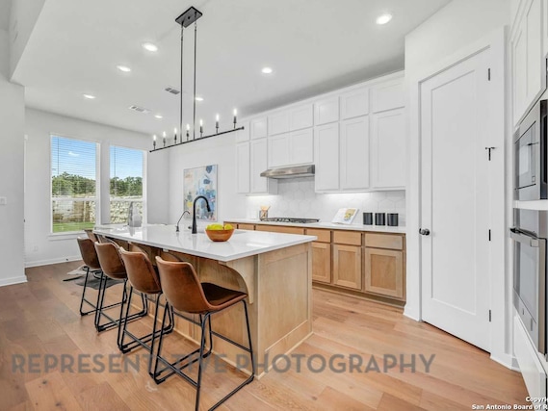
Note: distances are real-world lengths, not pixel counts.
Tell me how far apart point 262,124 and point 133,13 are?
8.12ft

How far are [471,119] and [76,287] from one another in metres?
4.96

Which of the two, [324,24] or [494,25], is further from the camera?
[324,24]

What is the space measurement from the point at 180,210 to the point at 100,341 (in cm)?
482

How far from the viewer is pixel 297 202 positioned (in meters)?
4.71

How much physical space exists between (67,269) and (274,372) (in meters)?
4.62

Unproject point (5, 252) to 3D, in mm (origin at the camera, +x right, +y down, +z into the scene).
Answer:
(-3847, 674, 3855)

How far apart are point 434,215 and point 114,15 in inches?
137

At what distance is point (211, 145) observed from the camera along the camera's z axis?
612cm

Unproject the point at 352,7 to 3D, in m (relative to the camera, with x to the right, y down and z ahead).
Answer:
(0.69, -1.77, 2.46)

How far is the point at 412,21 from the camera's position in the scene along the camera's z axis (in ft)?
8.74

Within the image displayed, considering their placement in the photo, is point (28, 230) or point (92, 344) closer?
point (92, 344)

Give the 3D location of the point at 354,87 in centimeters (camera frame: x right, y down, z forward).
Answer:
(106, -155, 362)

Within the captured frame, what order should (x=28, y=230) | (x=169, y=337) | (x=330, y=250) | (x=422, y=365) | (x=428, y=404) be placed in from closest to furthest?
(x=428, y=404)
(x=422, y=365)
(x=169, y=337)
(x=330, y=250)
(x=28, y=230)

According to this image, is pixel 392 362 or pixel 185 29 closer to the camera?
pixel 392 362

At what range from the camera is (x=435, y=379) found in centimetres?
183

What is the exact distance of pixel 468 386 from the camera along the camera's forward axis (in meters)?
1.76

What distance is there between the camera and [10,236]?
3902mm

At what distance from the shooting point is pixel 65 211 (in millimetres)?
5413

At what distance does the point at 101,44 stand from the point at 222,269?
111 inches

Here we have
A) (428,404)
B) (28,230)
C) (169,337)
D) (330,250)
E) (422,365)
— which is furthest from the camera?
(28,230)

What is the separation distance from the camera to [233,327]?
2.03 metres

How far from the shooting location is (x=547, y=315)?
1260 mm
